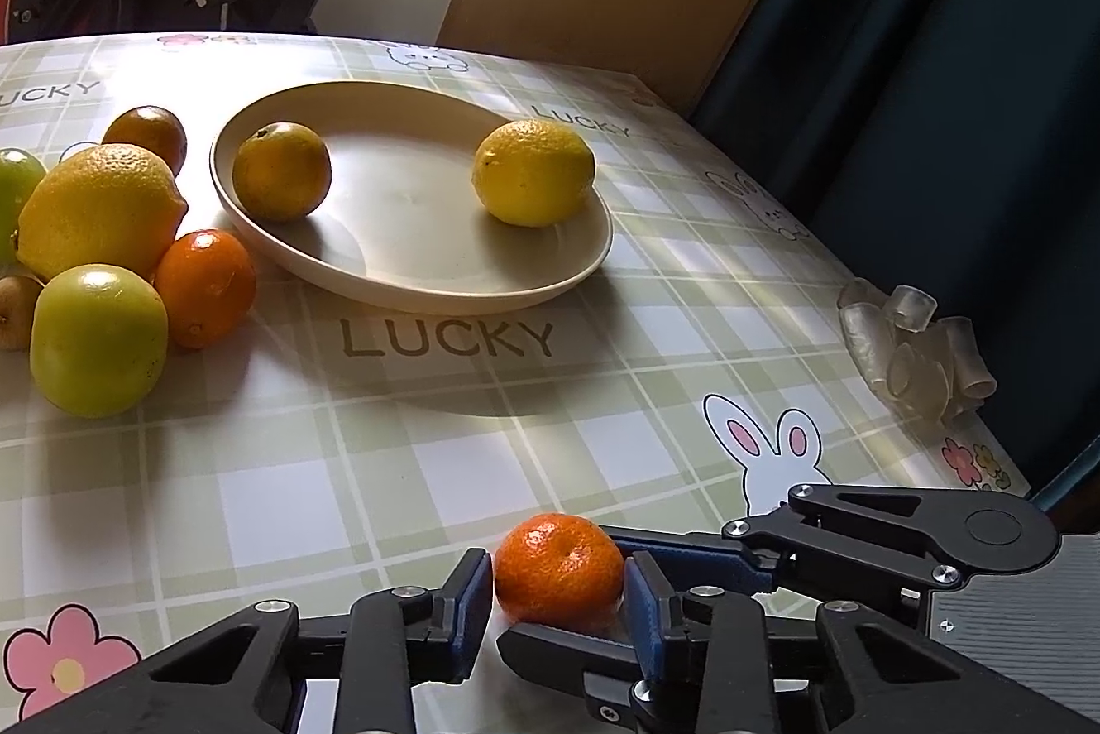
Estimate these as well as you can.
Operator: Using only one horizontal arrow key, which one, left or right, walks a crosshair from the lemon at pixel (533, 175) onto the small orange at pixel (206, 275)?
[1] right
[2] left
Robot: [2]
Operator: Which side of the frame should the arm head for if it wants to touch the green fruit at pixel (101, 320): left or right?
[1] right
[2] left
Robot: [2]
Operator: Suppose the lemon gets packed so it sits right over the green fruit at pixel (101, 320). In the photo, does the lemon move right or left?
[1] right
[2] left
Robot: [2]
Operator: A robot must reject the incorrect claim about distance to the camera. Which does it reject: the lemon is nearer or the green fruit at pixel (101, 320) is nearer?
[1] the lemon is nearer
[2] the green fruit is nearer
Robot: [1]
